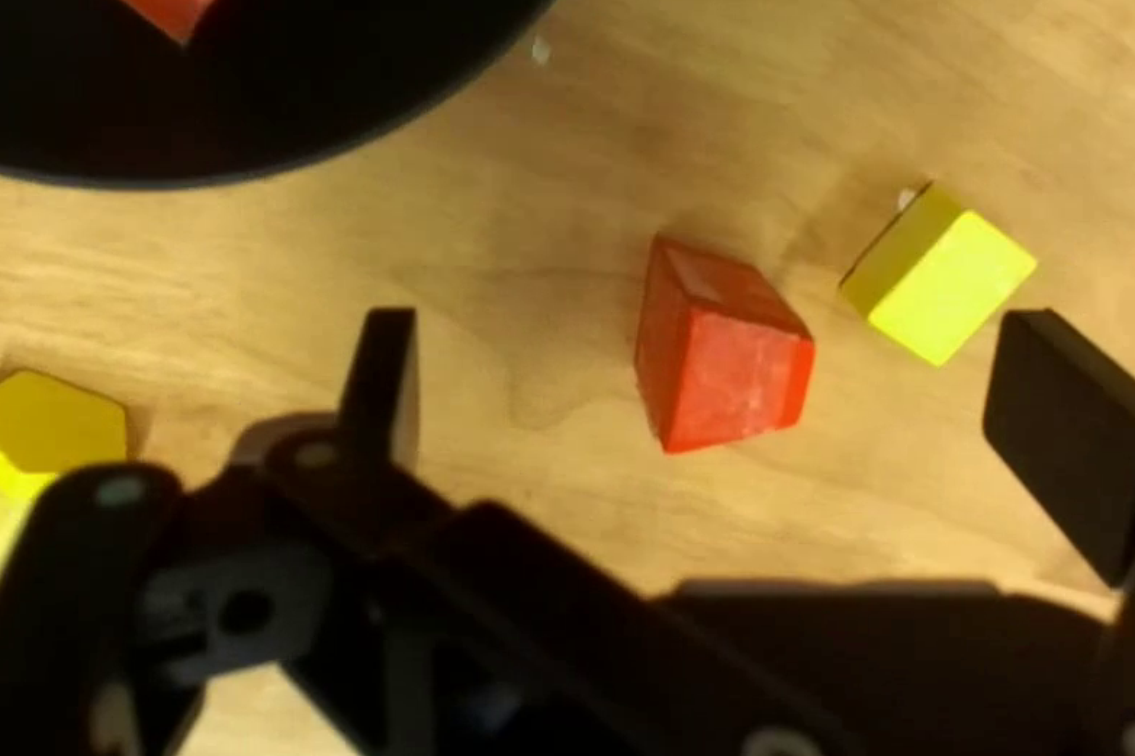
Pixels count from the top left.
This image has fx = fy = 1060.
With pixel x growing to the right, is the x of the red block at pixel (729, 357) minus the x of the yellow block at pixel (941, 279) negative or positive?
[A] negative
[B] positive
[A] negative
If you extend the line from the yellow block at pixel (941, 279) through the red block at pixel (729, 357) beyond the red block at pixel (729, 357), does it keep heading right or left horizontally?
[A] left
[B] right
[A] left
